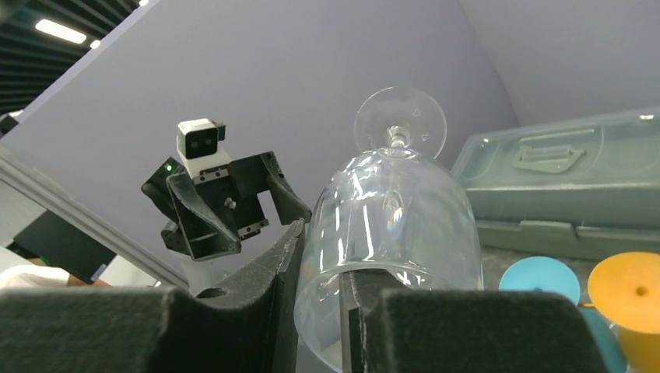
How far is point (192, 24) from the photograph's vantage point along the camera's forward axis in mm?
728

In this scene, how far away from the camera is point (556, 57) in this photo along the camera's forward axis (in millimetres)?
734

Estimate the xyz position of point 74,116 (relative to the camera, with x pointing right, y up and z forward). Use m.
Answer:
(-0.564, 0.147, 0.719)

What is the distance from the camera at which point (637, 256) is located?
1.010ft

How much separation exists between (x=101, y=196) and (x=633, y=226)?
3.467 ft

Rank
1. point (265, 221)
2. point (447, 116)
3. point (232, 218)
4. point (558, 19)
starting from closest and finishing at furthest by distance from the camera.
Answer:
point (232, 218)
point (265, 221)
point (558, 19)
point (447, 116)

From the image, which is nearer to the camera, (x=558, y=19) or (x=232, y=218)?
(x=232, y=218)

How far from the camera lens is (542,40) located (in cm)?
73.8

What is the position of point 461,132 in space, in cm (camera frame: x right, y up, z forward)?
(36.4, 15.3, 98.2)

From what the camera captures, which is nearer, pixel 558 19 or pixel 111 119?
pixel 558 19

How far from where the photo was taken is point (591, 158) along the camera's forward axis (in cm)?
56.7

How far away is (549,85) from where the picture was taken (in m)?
0.812

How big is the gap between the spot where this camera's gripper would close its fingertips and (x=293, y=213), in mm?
279

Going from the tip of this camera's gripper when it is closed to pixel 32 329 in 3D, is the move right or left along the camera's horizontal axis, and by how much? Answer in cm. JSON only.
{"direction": "left", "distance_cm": 2.2}

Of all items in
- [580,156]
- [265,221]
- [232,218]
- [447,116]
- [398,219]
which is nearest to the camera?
[398,219]

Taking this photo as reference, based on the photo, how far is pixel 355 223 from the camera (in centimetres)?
12.0

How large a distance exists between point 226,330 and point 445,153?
3.300 feet

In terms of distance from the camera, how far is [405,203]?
126mm

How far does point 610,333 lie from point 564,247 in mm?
317

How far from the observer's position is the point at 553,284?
1.111 ft

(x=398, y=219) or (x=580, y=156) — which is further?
(x=580, y=156)

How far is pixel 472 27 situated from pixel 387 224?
3.134 ft

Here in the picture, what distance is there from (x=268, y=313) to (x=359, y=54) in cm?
85.3

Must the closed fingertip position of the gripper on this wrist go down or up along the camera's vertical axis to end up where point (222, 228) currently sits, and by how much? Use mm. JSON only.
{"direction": "down", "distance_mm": 27}

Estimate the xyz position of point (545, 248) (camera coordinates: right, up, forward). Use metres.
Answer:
(0.430, -0.130, 0.687)

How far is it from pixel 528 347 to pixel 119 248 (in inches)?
37.31

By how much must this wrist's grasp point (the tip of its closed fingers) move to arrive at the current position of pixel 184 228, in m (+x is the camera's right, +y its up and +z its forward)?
(-0.164, -0.030, 0.226)
